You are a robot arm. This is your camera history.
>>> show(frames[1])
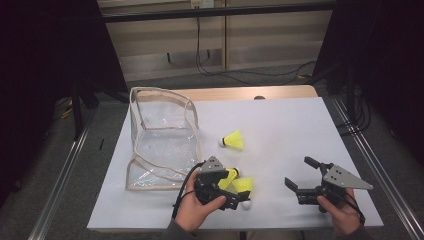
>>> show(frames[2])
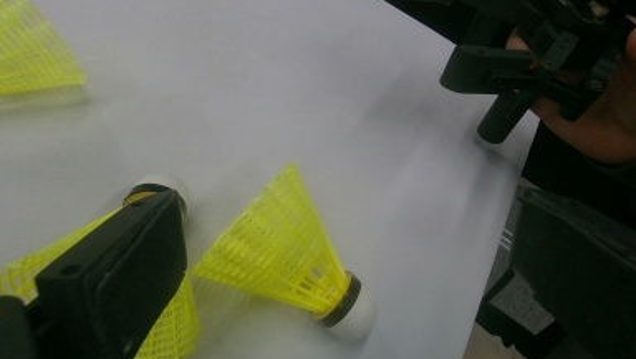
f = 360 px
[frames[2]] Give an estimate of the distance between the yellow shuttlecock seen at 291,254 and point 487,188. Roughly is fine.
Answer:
20 cm
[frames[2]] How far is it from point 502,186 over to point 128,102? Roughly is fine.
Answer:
27 cm
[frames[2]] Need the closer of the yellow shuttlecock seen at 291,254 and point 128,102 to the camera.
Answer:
the yellow shuttlecock seen at 291,254
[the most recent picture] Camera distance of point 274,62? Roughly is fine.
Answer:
29 cm
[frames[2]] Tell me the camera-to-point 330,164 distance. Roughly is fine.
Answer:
24 cm
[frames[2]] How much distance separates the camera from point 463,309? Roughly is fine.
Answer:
20 cm
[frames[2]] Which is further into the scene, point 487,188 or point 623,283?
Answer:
point 487,188
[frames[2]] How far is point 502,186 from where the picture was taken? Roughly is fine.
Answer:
28 cm
